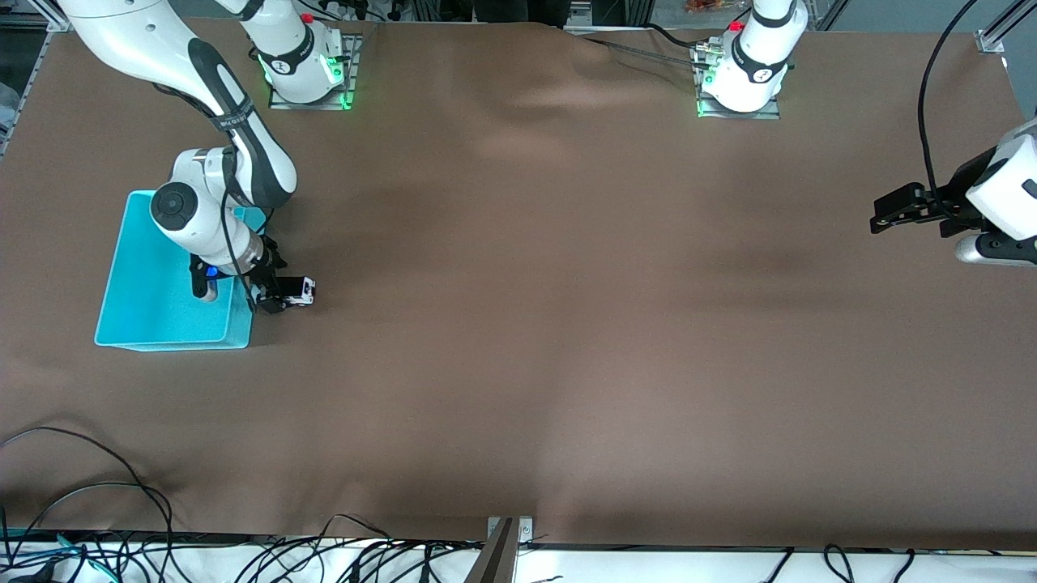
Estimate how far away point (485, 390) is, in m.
1.038
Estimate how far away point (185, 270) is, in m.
1.117
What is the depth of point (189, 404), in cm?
103.2
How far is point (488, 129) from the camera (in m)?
1.216
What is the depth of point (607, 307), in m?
1.094
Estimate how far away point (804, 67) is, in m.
1.285
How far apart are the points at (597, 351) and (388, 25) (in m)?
0.966
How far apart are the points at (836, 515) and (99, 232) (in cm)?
160.0
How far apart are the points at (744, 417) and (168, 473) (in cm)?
109.7
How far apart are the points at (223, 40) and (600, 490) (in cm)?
137.6
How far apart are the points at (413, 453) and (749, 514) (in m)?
0.632
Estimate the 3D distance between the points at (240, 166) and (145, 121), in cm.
67.1
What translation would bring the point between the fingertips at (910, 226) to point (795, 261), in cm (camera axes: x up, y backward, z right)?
-2.1, -44.2, 8.4
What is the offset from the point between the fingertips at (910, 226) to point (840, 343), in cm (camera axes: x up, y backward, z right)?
-19.0, -38.6, 14.5
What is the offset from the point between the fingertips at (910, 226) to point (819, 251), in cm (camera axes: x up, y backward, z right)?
0.2, -44.6, 13.7
